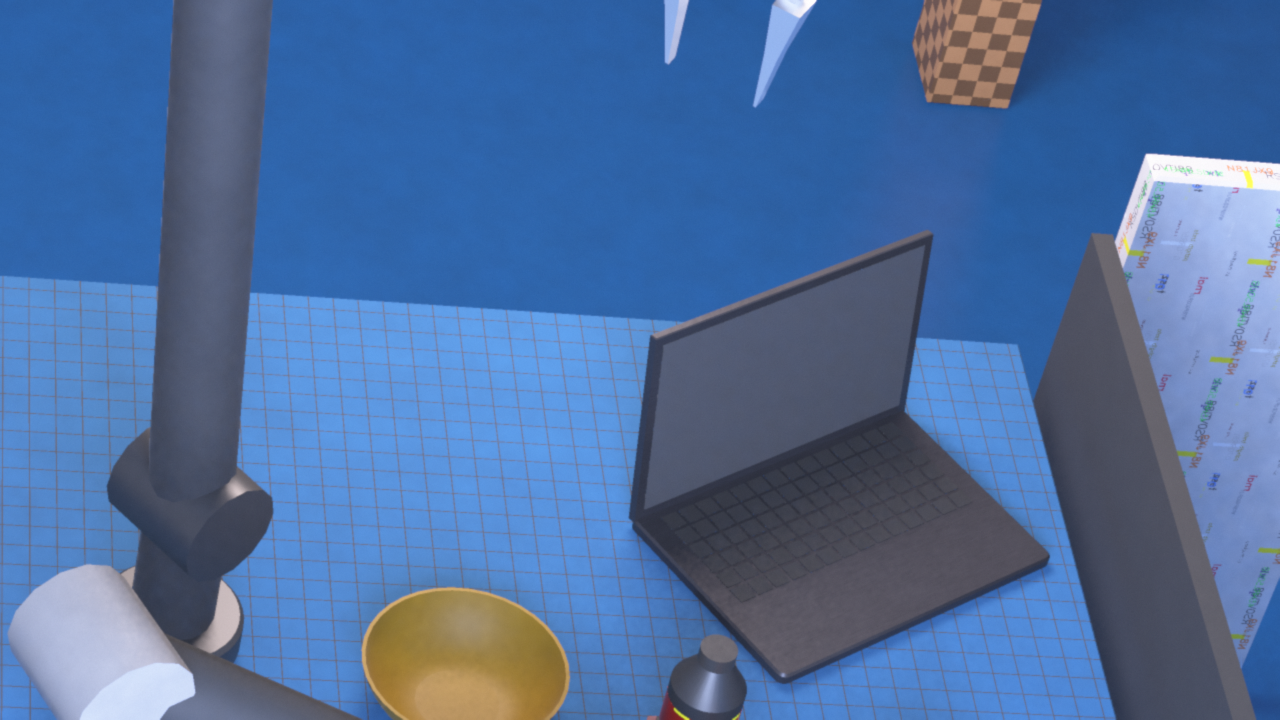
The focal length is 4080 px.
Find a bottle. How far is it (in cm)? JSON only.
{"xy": [706, 684], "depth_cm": 318.0}
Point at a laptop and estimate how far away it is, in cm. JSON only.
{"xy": [813, 469], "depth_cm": 353.1}
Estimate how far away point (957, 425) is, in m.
3.630
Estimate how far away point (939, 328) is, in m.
5.086
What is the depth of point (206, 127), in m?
2.829
